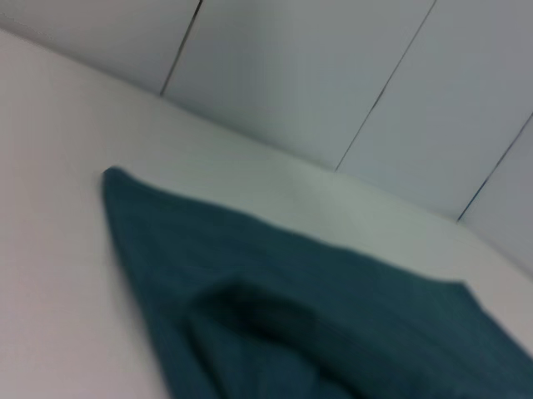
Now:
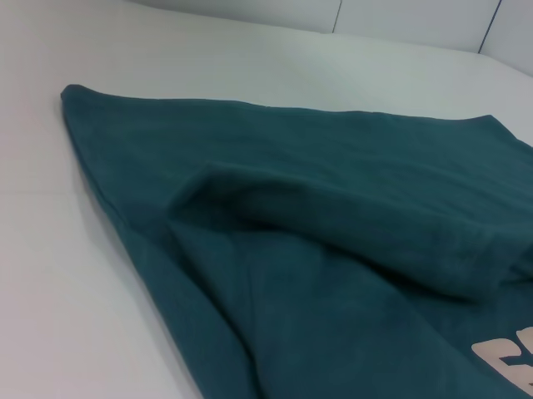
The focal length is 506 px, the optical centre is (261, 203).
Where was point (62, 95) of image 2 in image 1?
[104, 174]
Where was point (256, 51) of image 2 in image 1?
[269, 173]
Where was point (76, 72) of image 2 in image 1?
[117, 155]
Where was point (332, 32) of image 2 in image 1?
[336, 169]
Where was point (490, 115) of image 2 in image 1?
[464, 280]
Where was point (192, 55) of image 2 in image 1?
[216, 163]
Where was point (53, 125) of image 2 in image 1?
[95, 198]
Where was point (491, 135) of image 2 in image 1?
[463, 300]
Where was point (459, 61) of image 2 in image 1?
[440, 224]
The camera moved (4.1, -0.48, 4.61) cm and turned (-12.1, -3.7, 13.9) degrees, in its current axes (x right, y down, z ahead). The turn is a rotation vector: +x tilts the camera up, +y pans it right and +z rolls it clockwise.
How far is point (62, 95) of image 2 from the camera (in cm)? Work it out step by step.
Same point in image 1: (104, 174)
Lens distortion: small
Corrected for the turn = (104, 174) rotated by (12.1, 3.7, -13.9) degrees = (120, 102)
Shift in x = 120 - 62 = 58 px
Pixels from centre = 120 - 261 = -141 px
Depth = (focal length * move right - pixels from centre * move ahead) / shift = (506 * 4.1 - (-141) * 4.61) / 58 = (2074.6 - (-650.01)) / 58 = 2724.61 / 58 = 47.0 cm
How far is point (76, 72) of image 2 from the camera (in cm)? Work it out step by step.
Same point in image 1: (117, 155)
Lens distortion: small
Corrected for the turn = (117, 155) rotated by (12.1, 3.7, -13.9) degrees = (127, 80)
Shift in x = 127 - 76 = 51 px
Pixels from centre = 127 - 261 = -134 px
Depth = (focal length * move right - pixels from centre * move ahead) / shift = (506 * 4.1 - (-134) * 4.61) / 51 = (2074.6 - (-617.74)) / 51 = 2692.34 / 51 = 52.8 cm
